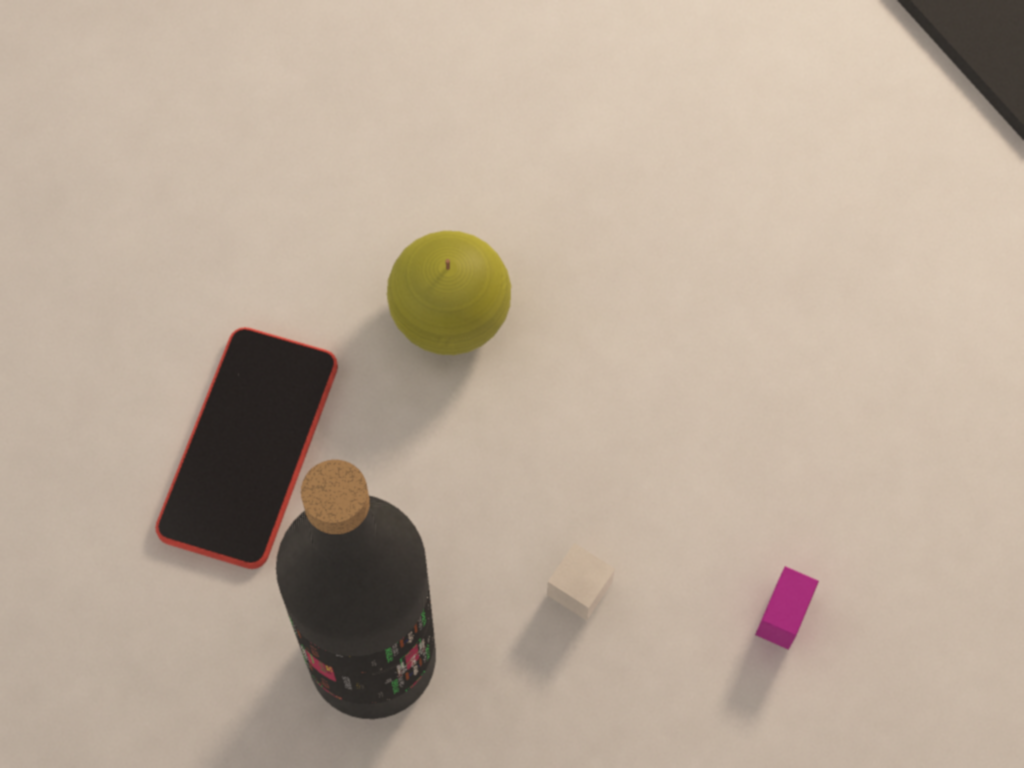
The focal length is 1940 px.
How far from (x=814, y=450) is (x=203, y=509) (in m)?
0.38

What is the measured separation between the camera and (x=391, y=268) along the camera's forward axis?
4.093ft

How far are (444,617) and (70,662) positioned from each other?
222mm

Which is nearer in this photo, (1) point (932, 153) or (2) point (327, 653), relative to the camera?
(2) point (327, 653)

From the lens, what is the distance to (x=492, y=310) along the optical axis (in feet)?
3.87

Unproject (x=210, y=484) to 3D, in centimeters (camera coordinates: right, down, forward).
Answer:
(-18.4, 6.1, 118.3)

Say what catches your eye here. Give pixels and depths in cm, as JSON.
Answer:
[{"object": "bottle", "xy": [357, 595], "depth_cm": 94.3}, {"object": "phone", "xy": [247, 448], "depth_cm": 119.2}]

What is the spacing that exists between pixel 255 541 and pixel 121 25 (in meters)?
0.38

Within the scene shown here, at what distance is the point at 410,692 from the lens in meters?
1.11

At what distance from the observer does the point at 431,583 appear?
1169 mm

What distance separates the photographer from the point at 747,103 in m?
1.30

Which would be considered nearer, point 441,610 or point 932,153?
point 441,610

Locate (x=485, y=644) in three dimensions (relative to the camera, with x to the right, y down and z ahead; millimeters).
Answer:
(-16, 155, 1155)

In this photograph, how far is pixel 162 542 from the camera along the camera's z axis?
46.34 inches

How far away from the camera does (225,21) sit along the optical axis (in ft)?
4.32

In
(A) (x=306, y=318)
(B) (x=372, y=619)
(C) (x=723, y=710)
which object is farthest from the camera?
(A) (x=306, y=318)

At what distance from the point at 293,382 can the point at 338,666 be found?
0.793 feet

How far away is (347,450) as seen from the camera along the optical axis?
120.1 cm
